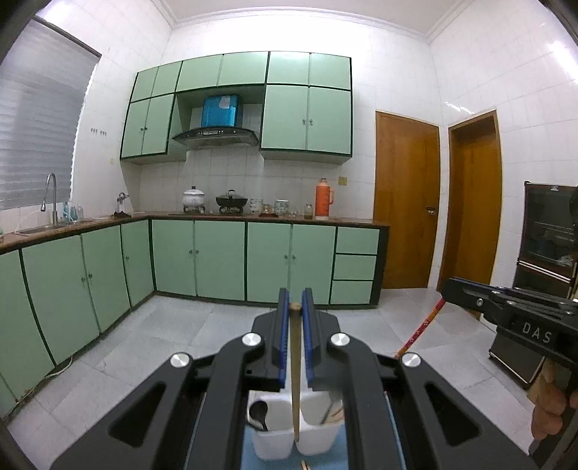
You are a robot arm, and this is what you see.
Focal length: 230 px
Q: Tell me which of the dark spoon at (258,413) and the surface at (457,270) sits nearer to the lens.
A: the dark spoon at (258,413)
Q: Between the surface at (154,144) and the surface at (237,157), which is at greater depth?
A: the surface at (237,157)
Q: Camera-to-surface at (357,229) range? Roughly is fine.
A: 1.8m
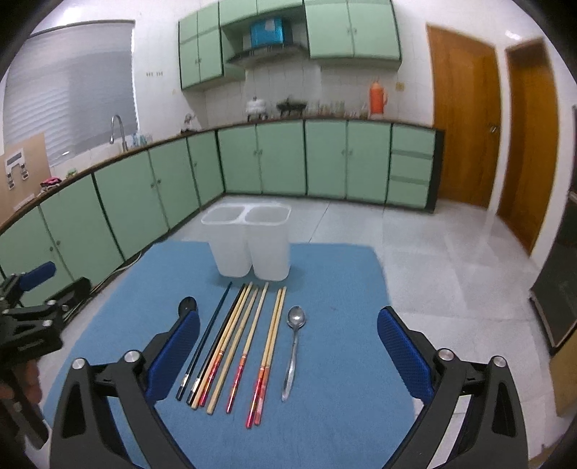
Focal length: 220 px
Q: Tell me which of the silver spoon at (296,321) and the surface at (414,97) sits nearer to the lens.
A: the silver spoon at (296,321)
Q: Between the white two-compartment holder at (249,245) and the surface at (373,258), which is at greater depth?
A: the surface at (373,258)
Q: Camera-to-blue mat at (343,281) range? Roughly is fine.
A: 0.4m
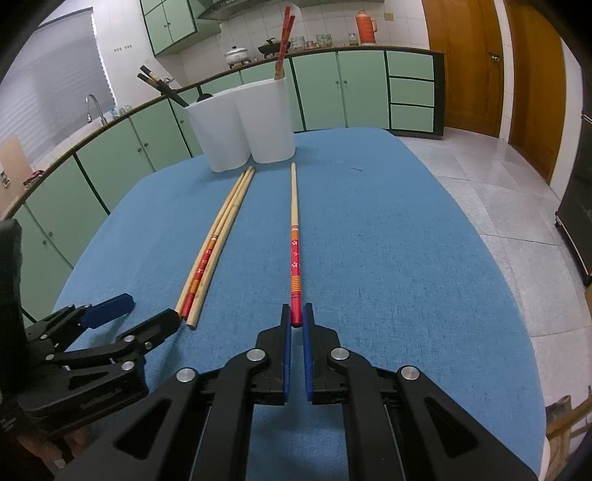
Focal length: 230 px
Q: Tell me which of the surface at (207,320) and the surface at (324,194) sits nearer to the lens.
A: the surface at (207,320)
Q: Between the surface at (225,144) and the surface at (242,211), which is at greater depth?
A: the surface at (225,144)
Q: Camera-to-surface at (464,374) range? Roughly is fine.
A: 0.1m
